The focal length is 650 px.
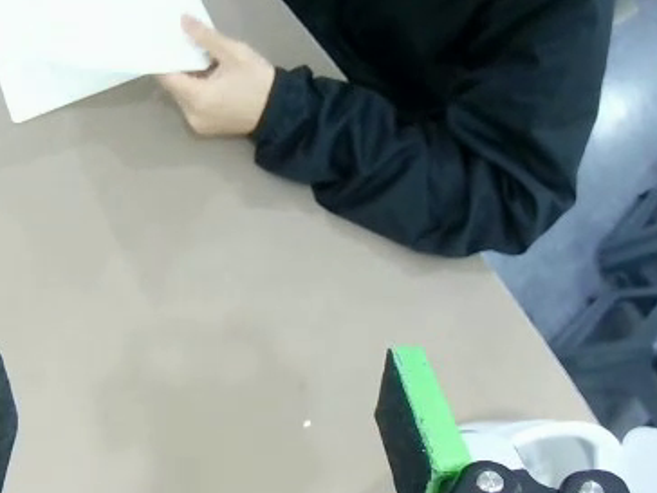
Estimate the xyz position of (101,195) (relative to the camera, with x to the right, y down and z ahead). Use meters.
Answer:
(-0.195, -0.043, 0.544)

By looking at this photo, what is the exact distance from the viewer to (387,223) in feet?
1.818

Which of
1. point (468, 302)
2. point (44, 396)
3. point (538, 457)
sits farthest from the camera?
point (468, 302)

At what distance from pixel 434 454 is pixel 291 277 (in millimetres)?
456

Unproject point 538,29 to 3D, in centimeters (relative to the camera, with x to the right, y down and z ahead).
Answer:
(16.7, -16.5, 47.6)

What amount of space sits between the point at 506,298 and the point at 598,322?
1077 millimetres

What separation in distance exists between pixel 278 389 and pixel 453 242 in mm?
192

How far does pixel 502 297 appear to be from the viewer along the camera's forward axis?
596 millimetres

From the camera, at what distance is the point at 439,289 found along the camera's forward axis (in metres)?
0.585

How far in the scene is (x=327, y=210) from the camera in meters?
0.572

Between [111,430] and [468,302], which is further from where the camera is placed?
[468,302]

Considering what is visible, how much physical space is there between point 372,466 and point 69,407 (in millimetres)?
258

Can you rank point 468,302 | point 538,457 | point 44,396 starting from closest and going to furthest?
1. point 44,396
2. point 538,457
3. point 468,302

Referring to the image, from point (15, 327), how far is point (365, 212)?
0.311 metres

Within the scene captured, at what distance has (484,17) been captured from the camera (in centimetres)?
51.0

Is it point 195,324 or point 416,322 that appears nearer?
point 195,324

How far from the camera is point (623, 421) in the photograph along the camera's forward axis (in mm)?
1554

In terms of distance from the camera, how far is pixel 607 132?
1.739 metres

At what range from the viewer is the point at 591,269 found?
1.647 m

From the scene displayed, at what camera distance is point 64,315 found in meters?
0.515

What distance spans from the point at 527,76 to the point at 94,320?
15.87 inches

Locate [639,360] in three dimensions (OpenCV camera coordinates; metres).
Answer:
(0.613, 0.225, 1.180)
